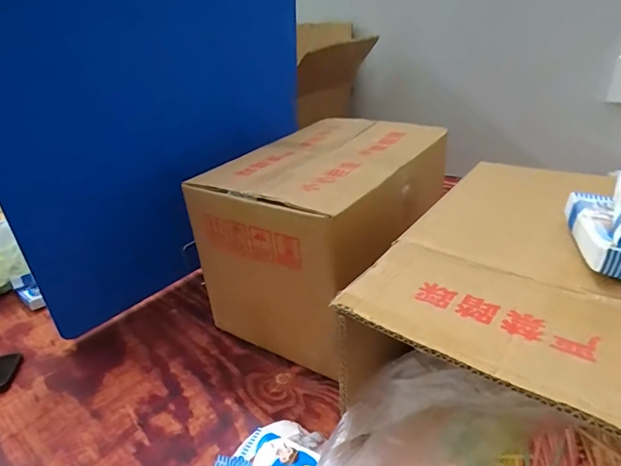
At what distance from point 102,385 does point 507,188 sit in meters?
0.627

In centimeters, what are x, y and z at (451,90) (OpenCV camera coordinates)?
(48.5, -48.9, 140.4)

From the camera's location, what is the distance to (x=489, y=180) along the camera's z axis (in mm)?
522

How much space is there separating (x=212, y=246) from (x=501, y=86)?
1258mm

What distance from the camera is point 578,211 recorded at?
1.261ft

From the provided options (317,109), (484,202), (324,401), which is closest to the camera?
(484,202)

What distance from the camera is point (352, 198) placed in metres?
0.494

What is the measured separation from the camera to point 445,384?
39.2 cm

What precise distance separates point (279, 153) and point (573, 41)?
50.26 inches

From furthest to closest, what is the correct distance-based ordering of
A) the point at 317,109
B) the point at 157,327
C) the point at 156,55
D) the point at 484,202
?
1. the point at 317,109
2. the point at 157,327
3. the point at 484,202
4. the point at 156,55

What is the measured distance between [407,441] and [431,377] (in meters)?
0.063

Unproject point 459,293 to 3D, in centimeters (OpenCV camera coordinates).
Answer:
(12.4, 5.0, 33.9)

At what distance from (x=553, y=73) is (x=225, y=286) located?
1401 mm

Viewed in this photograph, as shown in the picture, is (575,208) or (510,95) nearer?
(575,208)

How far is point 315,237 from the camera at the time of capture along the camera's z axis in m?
0.480

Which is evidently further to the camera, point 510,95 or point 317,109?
point 510,95

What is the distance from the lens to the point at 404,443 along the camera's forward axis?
0.386 metres

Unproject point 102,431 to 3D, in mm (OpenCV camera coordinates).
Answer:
(-275, 262, 541)

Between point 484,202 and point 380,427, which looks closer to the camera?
point 380,427

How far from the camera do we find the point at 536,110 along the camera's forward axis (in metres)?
1.474

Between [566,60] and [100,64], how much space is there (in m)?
1.584

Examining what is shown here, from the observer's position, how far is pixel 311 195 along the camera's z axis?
50.3 centimetres

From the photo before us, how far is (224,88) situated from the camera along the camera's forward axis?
60.6 centimetres
